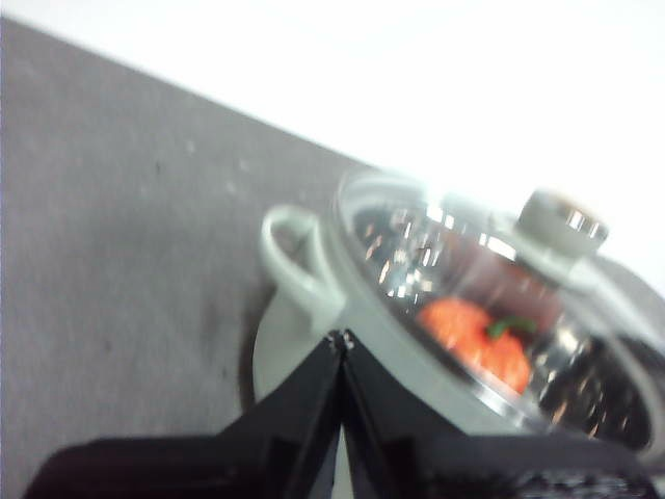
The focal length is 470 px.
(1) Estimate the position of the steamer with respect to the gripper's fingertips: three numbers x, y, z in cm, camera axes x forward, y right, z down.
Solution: (8.8, 0.2, -0.2)
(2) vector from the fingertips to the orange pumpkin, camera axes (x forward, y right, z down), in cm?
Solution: (17.6, 8.8, 2.9)
